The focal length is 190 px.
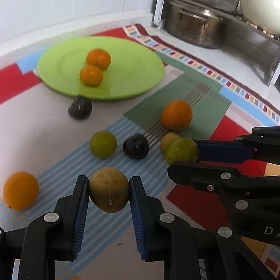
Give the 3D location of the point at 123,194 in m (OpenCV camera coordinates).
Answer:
(-0.009, 0.032, 0.110)

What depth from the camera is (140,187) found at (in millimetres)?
110

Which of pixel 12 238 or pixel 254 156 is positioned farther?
pixel 254 156

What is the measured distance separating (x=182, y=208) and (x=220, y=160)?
0.062 metres

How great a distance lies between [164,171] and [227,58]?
0.443m

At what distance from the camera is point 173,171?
14.2cm

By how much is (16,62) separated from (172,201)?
32.8cm

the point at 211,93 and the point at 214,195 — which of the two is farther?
the point at 211,93

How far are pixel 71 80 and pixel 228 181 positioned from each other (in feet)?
0.826

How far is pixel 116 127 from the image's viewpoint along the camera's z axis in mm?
236

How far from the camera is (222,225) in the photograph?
0.583 feet

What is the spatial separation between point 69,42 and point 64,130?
22.1 cm

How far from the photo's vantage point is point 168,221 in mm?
79

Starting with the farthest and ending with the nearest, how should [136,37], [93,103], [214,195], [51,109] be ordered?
[136,37] → [93,103] → [51,109] → [214,195]

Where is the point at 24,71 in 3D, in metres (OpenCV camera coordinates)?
(-0.194, -0.117, 0.274)

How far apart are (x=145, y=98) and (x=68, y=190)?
17.5 centimetres

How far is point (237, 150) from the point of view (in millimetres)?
147

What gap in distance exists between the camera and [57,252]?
0.204 feet

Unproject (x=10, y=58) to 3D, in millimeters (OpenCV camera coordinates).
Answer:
(-221, -143, 258)

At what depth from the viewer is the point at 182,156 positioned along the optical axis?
0.493ft

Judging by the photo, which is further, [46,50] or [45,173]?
[46,50]

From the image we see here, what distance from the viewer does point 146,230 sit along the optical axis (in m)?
0.078

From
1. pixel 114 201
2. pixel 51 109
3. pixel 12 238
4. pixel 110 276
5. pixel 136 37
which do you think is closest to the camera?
pixel 12 238
